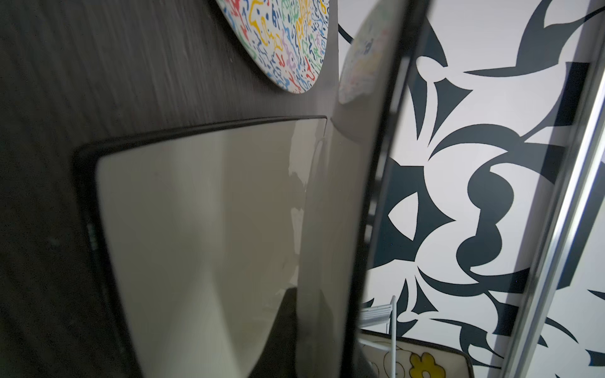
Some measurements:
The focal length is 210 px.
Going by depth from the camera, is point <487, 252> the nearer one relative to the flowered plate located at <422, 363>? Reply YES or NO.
NO
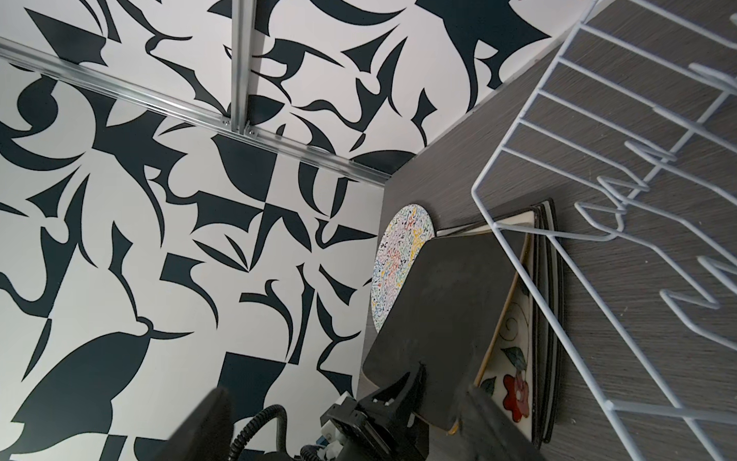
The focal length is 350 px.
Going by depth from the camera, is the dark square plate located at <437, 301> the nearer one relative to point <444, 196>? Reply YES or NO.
YES
